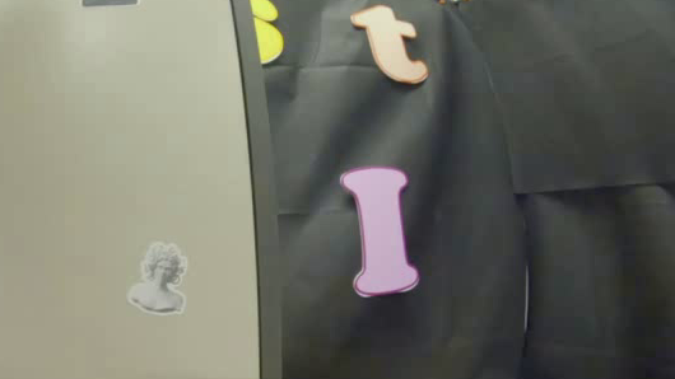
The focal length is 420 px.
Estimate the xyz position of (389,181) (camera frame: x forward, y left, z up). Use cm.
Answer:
(91.7, -11.3, 2.5)

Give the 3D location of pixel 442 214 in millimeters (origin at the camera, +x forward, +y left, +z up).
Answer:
(964, -246, -50)

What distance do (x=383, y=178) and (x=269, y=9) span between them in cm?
50.9

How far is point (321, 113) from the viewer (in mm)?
897

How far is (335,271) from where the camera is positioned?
2.730 ft

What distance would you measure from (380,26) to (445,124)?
1.023 ft

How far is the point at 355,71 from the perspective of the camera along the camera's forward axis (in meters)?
0.954

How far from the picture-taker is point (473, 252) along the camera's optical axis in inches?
38.69

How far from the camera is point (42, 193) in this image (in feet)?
0.652

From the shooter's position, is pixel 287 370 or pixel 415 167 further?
pixel 415 167

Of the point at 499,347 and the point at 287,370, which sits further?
the point at 499,347

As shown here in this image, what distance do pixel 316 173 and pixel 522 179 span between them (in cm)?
57.4

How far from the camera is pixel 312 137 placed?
876mm

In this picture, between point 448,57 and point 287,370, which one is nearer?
point 287,370

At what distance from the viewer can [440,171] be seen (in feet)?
3.223

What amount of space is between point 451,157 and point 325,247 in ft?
1.371

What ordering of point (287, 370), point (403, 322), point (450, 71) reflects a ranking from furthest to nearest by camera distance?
point (450, 71), point (403, 322), point (287, 370)

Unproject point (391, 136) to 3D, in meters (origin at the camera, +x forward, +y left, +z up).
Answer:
(0.948, -0.127, 0.138)

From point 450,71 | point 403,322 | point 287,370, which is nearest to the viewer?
point 287,370

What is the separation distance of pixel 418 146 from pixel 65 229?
85.4cm

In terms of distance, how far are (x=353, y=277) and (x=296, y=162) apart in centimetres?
28.5

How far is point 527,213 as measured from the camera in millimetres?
1044

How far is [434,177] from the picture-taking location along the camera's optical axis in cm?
97.3
